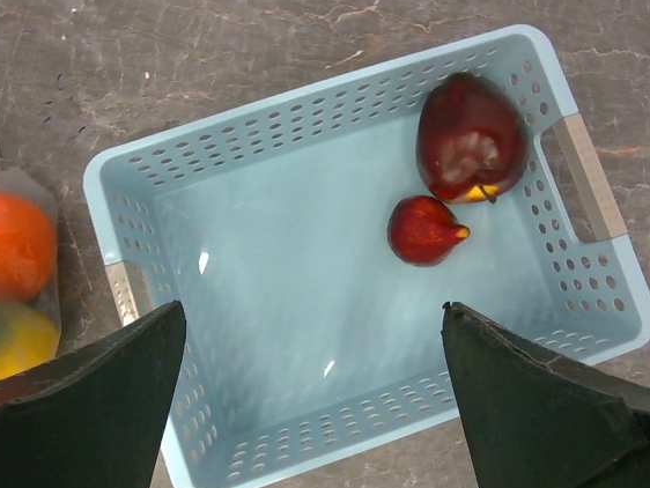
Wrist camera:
As the crow flies, pixel x=490, y=122 to the basket seen at x=330, y=84 is 10.6 cm.
From the viewpoint of this photo, the basket seen at x=330, y=84 is 27.1 cm away.
The distance of pixel x=423, y=0 from pixel x=260, y=323 is about 29.2 cm.
The depth at pixel x=490, y=122 is 29.1 cm.
A straight line from pixel x=640, y=245 to pixel x=23, y=325 would be 44.2 cm long.
Weighing pixel x=640, y=245 against pixel x=23, y=325 for camera distance, the nearer is pixel x=23, y=325.
From where the picture was taken, pixel x=249, y=145 is about 31.1 cm away.
A straight line from pixel x=249, y=145 to pixel x=20, y=123 would be 18.8 cm long.
